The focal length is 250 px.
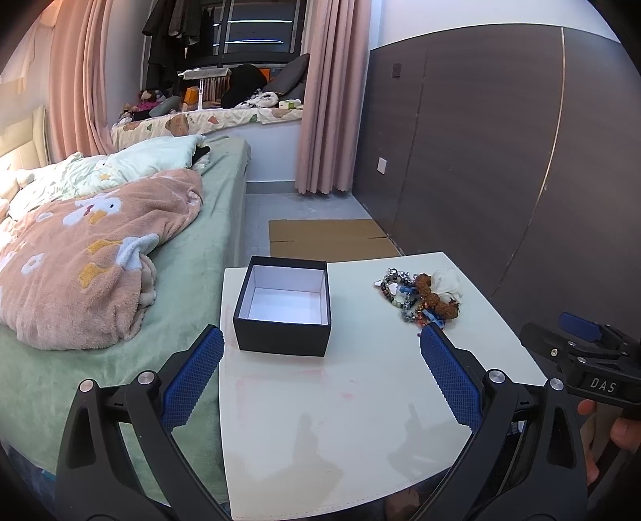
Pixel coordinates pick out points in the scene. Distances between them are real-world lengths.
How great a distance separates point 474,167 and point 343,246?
30.97 inches

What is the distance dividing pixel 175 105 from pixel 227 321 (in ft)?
7.697

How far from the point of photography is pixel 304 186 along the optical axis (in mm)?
1727

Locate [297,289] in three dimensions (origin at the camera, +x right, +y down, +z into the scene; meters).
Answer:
(-0.034, 0.049, 0.368)

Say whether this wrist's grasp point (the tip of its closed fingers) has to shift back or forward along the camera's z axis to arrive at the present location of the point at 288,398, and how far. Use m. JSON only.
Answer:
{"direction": "forward", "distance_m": 0.102}

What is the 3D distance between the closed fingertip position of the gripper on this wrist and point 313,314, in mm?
211

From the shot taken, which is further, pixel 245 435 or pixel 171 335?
pixel 171 335

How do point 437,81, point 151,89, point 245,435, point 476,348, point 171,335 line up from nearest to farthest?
point 245,435, point 171,335, point 476,348, point 437,81, point 151,89

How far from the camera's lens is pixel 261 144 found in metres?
1.615

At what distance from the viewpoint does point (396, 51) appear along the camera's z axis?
103.9 cm

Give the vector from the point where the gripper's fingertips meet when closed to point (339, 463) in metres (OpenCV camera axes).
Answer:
(0.018, 0.163, 0.045)

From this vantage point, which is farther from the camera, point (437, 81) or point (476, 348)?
point (437, 81)

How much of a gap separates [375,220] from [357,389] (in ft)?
4.725

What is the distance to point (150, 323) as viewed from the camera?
11.09 inches

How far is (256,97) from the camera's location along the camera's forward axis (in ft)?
5.325

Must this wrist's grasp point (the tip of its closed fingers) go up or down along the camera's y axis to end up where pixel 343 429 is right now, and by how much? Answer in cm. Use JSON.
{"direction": "down", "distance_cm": 14.2}

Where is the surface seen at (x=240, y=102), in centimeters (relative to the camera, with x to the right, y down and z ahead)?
(-63.4, -121.6, 159.3)

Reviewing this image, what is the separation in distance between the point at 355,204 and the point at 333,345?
5.245 ft

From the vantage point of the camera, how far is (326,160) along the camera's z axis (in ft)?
5.383

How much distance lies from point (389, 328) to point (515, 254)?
60.1 centimetres

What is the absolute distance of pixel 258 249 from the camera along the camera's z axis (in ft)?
4.050

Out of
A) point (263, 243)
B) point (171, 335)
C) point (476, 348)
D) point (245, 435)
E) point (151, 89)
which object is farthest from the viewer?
point (151, 89)

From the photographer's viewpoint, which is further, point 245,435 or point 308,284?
point 308,284

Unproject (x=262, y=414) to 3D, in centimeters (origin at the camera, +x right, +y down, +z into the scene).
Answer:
(-6.0, 16.2, 21.2)

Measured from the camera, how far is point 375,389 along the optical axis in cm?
24.9

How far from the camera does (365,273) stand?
426mm

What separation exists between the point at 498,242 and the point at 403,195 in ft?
2.166
